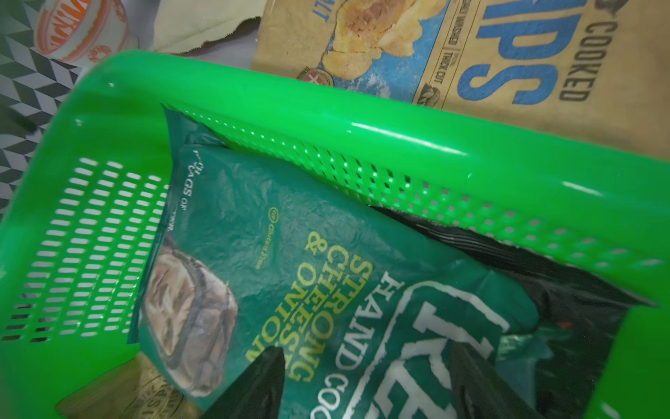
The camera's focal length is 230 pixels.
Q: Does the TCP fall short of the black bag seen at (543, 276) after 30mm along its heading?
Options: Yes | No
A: No
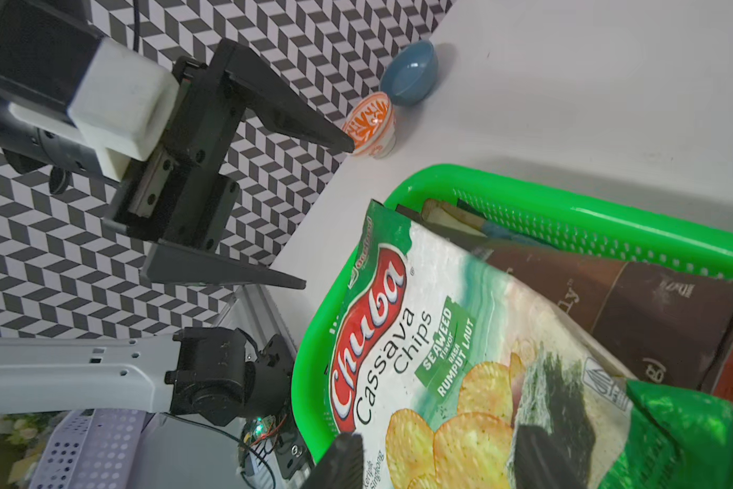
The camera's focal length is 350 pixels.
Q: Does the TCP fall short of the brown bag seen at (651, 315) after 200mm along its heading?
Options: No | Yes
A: No
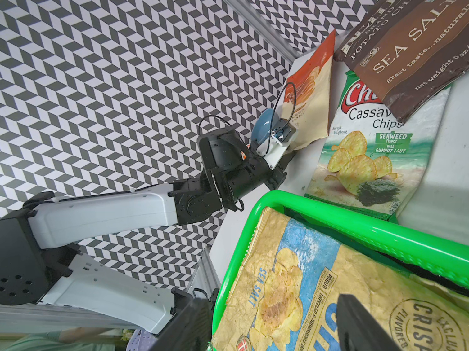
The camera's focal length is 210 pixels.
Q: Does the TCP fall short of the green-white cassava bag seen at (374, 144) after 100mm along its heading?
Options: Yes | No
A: Yes
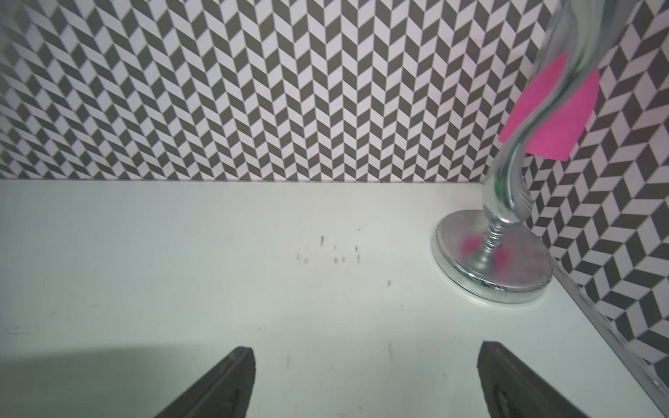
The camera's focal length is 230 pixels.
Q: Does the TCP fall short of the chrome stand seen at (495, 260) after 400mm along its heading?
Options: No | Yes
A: No
